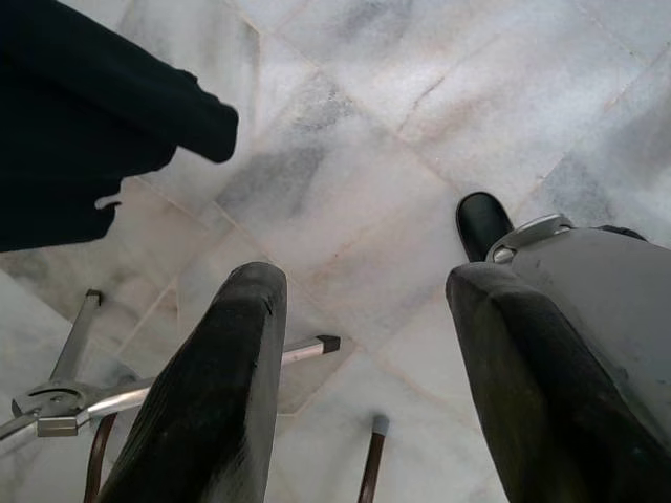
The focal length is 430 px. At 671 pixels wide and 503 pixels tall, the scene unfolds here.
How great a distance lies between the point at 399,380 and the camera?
65.6cm

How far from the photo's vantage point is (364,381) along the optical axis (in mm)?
668

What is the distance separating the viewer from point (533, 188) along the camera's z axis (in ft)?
1.94

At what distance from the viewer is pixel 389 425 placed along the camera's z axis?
668mm

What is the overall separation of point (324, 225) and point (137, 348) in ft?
1.31

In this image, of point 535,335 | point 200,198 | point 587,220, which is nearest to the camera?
point 535,335

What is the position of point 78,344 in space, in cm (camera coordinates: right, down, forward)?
(-34.3, 12.4, 56.3)

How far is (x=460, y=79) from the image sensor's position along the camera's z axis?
0.59 m

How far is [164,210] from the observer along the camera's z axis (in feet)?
2.30

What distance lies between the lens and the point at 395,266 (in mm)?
637

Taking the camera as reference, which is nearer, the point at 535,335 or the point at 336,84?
the point at 535,335

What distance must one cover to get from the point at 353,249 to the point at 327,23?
0.33 metres

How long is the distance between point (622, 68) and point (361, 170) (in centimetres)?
36.9

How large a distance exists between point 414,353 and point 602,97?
0.44 m

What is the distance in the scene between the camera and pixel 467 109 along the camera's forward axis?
59.3 centimetres

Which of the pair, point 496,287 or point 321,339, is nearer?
point 496,287

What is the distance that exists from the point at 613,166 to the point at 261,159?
1.641 ft

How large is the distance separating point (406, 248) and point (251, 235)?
24.3cm

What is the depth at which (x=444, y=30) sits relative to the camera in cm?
58.5

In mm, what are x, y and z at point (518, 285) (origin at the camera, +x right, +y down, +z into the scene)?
(34, 6, 78)

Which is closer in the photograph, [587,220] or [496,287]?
[496,287]

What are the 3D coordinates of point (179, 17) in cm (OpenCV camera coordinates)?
(-24.4, -36.3, 65.7)

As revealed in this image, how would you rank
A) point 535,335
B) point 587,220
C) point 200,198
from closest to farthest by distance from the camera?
point 535,335, point 587,220, point 200,198
